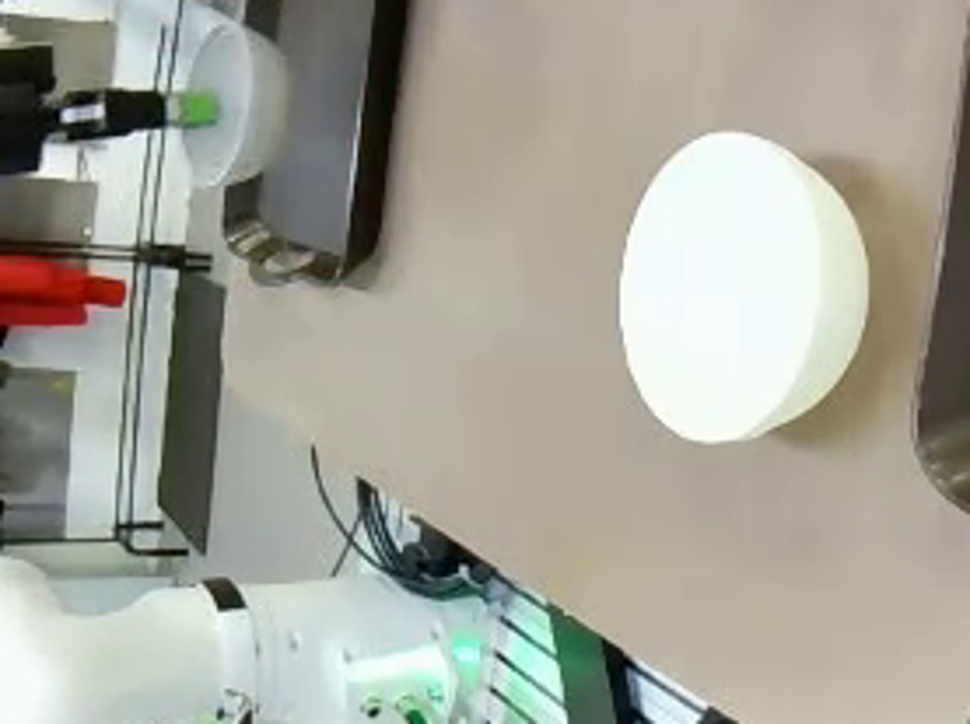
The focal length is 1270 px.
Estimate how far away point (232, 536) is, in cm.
370.7
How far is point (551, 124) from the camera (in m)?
0.64
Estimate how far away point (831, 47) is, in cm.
47.0
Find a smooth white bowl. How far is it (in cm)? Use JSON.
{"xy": [747, 250], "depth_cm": 44.3}
